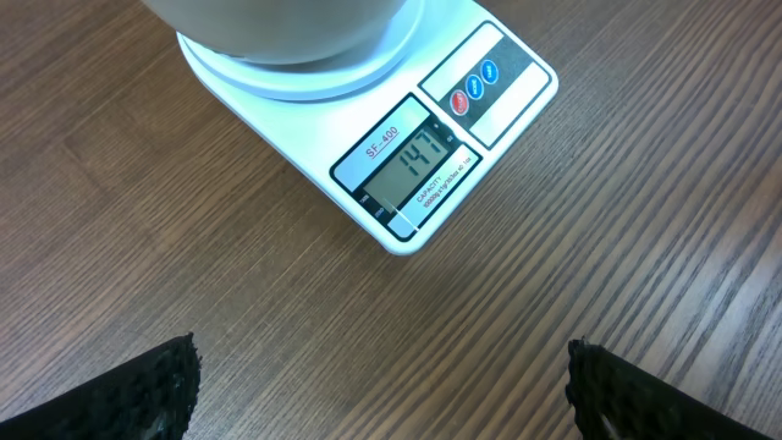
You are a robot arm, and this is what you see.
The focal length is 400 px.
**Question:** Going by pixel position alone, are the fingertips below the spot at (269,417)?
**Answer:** No.

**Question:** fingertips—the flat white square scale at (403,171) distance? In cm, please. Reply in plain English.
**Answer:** Looks like 13.2 cm.

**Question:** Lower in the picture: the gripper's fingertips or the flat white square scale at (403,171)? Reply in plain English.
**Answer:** In the picture, the gripper's fingertips appear lower than the flat white square scale at (403,171).

